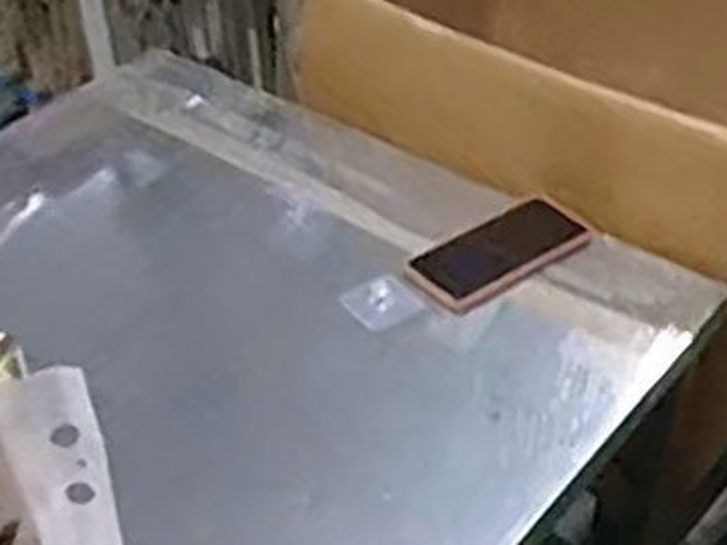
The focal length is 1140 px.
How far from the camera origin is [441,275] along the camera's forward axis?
985 millimetres

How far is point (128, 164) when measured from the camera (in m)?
1.14

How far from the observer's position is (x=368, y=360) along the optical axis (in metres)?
0.92

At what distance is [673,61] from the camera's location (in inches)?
53.72

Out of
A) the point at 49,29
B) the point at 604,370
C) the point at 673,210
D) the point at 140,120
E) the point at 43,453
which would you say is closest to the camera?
the point at 43,453

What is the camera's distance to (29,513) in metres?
0.74

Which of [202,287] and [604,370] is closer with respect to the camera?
[604,370]

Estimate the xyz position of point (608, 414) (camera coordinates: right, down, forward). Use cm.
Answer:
(18.8, 10.9, 85.2)

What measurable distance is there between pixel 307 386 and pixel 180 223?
241mm

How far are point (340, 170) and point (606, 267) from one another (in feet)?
0.95

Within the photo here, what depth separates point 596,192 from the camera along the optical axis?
3.333ft

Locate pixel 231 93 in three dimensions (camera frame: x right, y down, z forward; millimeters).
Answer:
(-143, -193, 1268)

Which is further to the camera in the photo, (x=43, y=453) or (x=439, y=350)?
(x=439, y=350)

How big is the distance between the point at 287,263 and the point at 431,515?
0.31 metres

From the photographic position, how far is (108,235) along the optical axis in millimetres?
1046

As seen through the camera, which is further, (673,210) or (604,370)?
(673,210)

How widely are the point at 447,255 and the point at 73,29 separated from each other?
44.91 inches

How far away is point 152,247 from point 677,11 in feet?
2.27

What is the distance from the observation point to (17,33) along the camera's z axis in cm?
199.0

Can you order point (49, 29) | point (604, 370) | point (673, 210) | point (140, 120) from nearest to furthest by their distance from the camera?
1. point (604, 370)
2. point (673, 210)
3. point (140, 120)
4. point (49, 29)

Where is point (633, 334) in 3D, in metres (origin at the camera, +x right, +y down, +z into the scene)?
(0.220, 0.051, 0.914)

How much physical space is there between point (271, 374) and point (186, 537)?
0.552 ft

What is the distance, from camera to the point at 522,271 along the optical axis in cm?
97.9
